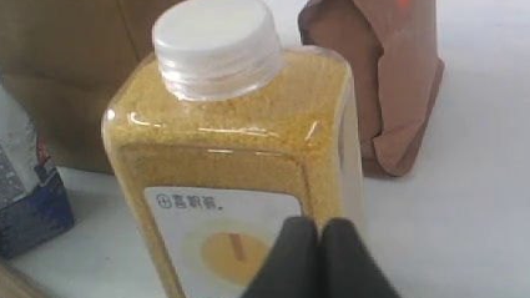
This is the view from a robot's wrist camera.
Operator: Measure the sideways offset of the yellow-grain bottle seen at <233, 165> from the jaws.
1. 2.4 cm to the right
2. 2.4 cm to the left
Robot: 2
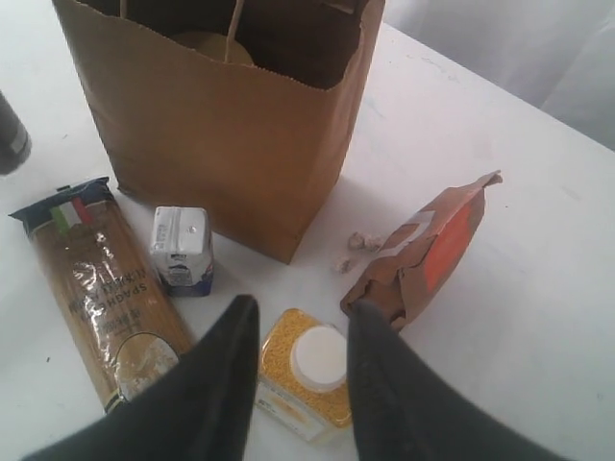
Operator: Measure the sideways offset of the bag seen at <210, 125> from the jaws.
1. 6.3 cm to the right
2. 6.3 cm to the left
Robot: 2
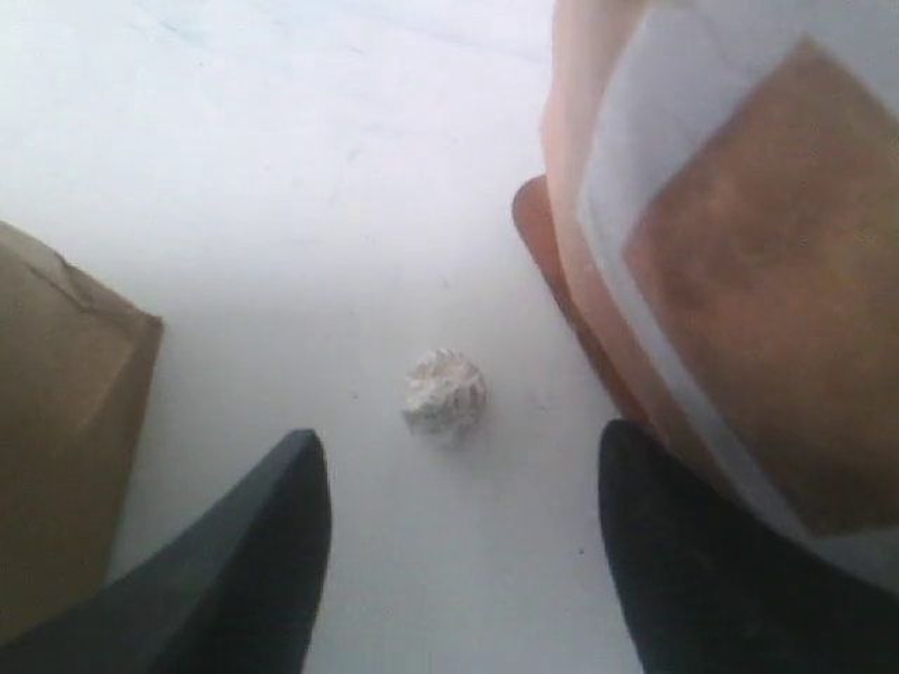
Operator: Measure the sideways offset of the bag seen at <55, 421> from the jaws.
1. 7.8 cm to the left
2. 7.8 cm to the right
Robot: 1
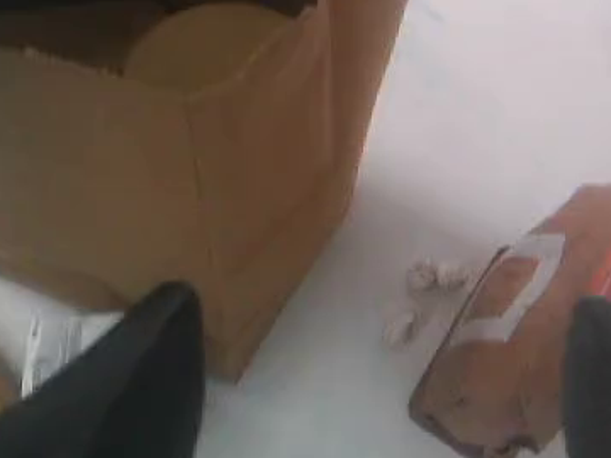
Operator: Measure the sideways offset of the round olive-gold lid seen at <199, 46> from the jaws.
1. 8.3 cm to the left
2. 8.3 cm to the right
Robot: 1
